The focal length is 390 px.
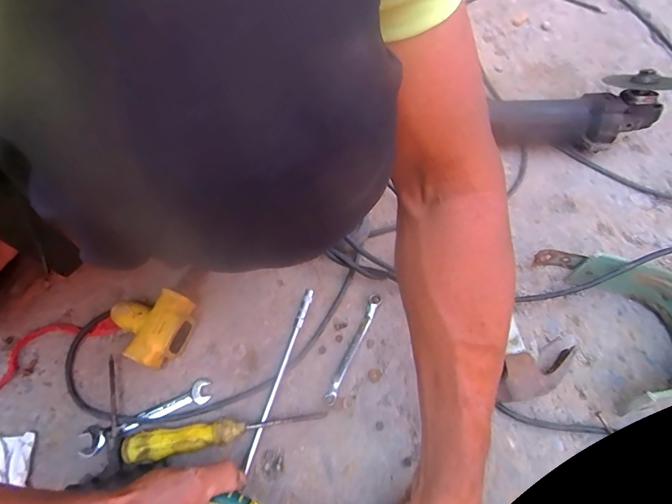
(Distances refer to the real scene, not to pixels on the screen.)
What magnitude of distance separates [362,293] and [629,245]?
35.5cm

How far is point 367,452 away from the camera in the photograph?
1.349 feet

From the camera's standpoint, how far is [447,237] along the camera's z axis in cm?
26.9

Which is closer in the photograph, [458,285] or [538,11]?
[458,285]

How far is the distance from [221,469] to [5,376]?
0.293m

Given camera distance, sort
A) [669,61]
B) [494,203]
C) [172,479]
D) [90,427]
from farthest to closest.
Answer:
[669,61] > [90,427] > [172,479] > [494,203]

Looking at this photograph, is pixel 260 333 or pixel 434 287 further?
pixel 260 333

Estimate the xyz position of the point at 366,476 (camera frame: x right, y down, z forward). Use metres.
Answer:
(0.030, 0.228, 0.400)

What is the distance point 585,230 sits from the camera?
0.529m

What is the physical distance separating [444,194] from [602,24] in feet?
2.366

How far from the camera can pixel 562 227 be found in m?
0.534

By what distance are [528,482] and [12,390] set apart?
1.839ft

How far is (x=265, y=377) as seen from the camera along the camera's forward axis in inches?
17.46

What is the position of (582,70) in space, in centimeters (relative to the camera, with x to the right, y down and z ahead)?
(41.2, -30.4, 67.1)

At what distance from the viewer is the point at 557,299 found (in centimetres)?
49.1

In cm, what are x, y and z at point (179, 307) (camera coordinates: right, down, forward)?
(-17.5, 6.2, 43.3)

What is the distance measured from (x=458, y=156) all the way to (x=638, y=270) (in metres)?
0.345

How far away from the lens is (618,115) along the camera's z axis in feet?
1.699

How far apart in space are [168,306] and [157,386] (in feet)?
0.295

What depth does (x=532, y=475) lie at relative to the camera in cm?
40.5

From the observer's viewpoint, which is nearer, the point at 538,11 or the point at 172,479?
the point at 172,479

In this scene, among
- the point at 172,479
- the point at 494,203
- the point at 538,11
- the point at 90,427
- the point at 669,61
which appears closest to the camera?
the point at 494,203

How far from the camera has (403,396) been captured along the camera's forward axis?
0.436 m
